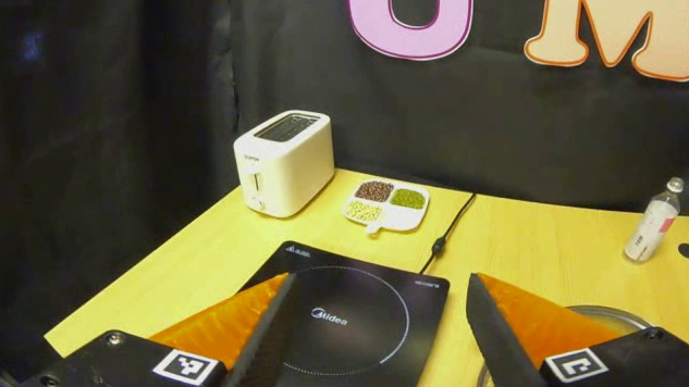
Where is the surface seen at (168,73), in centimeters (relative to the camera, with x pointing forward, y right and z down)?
(64.5, -39.2, -27.3)

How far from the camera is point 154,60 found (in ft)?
1.976

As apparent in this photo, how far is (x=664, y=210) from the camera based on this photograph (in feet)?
1.280

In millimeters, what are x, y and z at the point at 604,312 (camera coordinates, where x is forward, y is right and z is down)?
(345, 330, 204)

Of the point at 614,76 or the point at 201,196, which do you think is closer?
the point at 614,76

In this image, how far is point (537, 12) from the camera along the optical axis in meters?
0.457

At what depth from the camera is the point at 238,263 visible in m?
0.533

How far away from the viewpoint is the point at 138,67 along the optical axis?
572mm

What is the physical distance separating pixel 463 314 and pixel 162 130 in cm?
68.6

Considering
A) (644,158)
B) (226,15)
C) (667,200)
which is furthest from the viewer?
(226,15)

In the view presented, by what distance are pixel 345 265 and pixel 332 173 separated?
0.988 feet

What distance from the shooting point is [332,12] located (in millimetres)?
612

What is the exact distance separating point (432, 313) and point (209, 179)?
63.9 centimetres

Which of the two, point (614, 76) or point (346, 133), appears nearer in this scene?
point (614, 76)

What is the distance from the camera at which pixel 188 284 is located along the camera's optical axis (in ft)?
1.583

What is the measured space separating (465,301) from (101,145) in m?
0.689

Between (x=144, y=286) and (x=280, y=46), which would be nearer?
(x=144, y=286)

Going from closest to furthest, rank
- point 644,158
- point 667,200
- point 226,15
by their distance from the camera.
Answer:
point 667,200 → point 644,158 → point 226,15

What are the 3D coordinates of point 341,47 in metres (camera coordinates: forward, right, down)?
(0.644, -0.011, -0.333)

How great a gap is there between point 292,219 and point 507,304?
544 millimetres

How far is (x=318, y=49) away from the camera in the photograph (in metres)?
0.666

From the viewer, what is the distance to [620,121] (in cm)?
50.2

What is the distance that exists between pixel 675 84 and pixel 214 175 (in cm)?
106.4
